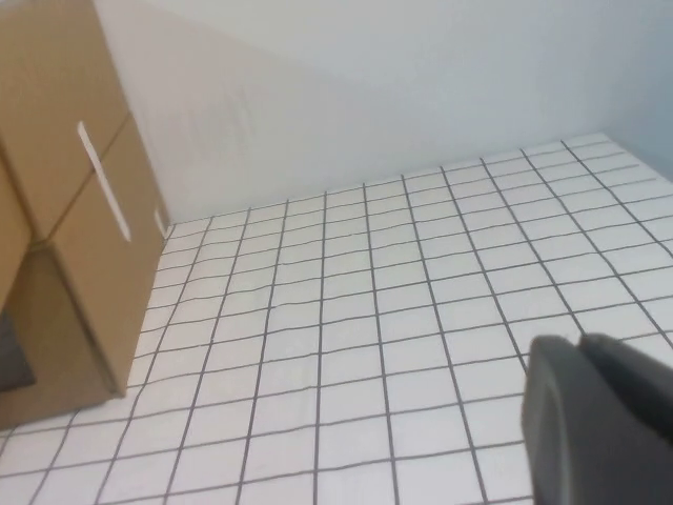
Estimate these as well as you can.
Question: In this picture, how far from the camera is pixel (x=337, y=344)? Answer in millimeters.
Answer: 496

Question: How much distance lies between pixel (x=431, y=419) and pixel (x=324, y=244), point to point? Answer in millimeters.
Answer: 280

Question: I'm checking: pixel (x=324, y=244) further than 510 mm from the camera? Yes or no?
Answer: yes

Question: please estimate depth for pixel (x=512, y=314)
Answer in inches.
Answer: 19.0

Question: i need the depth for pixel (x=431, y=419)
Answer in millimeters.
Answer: 405

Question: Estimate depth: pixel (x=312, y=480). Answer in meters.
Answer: 0.381

